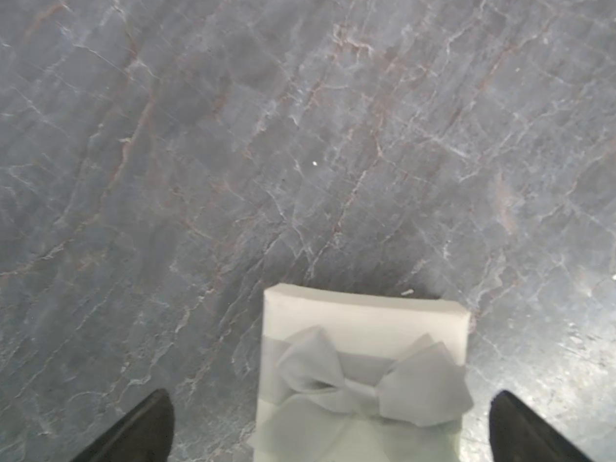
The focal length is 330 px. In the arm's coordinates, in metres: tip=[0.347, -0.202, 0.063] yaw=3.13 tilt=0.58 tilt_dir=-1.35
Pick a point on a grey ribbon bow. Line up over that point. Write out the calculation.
Grey ribbon bow: pixel (420, 388)
Spot straight below the gripper: (342, 374)
Gap right in the picture ~ 0.026 m
Gap up in the picture ~ -0.002 m
Picture right, in the arm's axes = (cos(yaw), sin(yaw)) = (cos(3.13), sin(3.13)) = (-1.000, 0.012)
Picture up, in the arm's axes = (-sin(yaw), cos(yaw)) = (-0.012, -1.000)
Move = gap right * picture right + gap up * picture up = 0.026 * (-1.000, 0.012) + (-0.002) * (-0.012, -1.000) = (-0.026, 0.002) m
Goal = tip + move = (0.347, -0.202) + (-0.026, 0.002) = (0.321, -0.200) m
Length of the move = sqrt((-0.026)**2 + 0.002**2) = 0.026 m
Lined up to begin with (within 0.02 m)? 0.026 >= 0.02, so no
